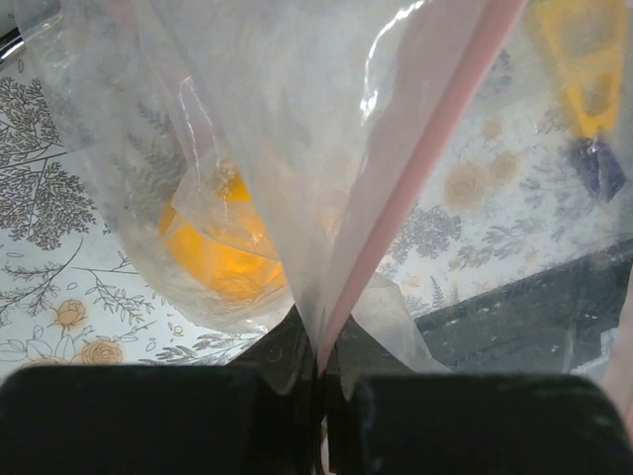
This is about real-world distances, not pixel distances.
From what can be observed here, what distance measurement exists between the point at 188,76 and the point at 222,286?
0.505ft

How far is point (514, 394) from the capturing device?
32 mm

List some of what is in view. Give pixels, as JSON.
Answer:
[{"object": "pink zipper", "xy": [420, 168]}]

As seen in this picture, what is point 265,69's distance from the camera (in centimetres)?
30.8

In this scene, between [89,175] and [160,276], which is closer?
[89,175]

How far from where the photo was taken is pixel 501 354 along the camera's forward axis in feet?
1.401

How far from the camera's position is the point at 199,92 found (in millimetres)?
294

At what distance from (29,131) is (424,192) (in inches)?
11.12

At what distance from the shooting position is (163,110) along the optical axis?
0.932 feet

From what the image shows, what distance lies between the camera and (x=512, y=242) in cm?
39.4

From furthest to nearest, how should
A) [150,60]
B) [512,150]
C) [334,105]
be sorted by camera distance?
[512,150] > [334,105] > [150,60]

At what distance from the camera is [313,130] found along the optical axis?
0.332m

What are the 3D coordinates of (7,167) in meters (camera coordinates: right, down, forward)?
(-0.191, -0.043, 0.265)

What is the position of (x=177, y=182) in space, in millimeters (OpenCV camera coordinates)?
(-97, -38, 299)

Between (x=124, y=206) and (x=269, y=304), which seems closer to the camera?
(x=124, y=206)

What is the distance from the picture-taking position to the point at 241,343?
342mm

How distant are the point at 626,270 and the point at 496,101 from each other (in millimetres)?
259

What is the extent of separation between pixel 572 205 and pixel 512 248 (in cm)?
7.5
